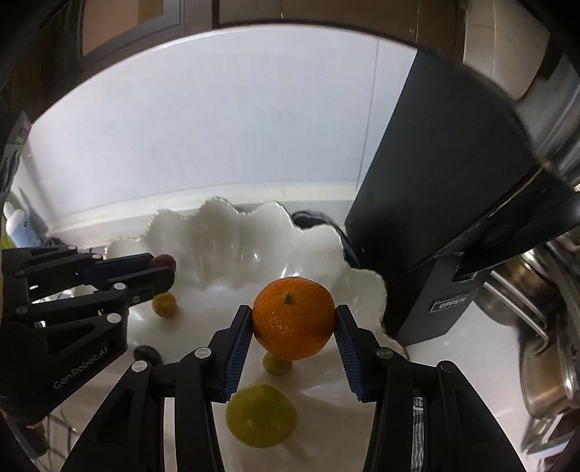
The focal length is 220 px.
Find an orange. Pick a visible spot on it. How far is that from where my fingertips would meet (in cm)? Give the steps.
Where the fingertips would meet: at (295, 311), depth ≈ 12.9 cm
Orange: at (293, 317), depth ≈ 9.9 cm
Ahead = object depth − fingertip depth = 9.9 − 12.9 = -3.0 cm
Right of the fingertips ≈ -0.1 cm
Down from the fingertips ≈ -0.6 cm
Straight-line distance = √(ahead² + right² + down²) = √((-3.0)² + (-0.1)² + (-0.6)²) = 3.1 cm
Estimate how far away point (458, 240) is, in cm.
9.0
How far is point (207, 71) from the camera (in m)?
0.155
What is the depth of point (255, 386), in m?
0.128
